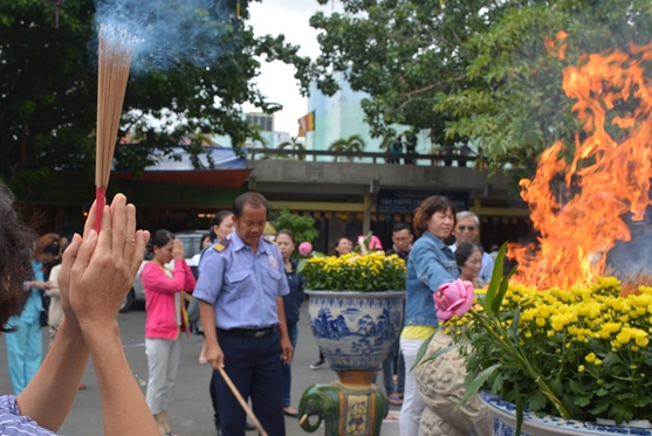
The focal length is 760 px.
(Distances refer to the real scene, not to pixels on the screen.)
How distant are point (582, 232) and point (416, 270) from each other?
1.26 meters

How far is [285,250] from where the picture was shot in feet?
24.9

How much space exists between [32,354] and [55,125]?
7.39m

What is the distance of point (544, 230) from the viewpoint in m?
3.82

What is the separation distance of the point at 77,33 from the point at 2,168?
3509mm

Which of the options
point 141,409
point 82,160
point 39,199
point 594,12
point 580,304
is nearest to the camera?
point 141,409

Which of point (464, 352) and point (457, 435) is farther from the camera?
point (457, 435)

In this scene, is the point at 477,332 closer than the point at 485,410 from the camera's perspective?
Yes

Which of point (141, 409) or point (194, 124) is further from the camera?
point (194, 124)

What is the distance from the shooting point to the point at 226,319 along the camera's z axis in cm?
460

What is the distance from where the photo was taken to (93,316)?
51.0 inches

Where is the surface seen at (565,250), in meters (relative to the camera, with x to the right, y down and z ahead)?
(1.11, 0.16, 3.65)

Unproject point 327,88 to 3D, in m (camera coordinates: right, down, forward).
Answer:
(0.01, -2.81, 16.76)

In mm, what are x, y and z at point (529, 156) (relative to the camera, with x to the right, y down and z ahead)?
(2775, -841, 10757)

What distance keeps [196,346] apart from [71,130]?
4175 millimetres

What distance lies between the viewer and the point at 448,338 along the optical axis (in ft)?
12.7

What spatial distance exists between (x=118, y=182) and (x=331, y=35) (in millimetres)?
6809

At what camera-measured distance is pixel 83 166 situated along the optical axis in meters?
13.3

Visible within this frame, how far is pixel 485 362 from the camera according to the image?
2.26 m

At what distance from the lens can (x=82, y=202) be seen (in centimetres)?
1929

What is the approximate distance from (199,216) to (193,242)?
5.29m

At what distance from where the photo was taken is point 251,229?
15.4 ft

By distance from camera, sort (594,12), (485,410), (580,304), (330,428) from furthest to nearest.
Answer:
1. (594,12)
2. (330,428)
3. (485,410)
4. (580,304)
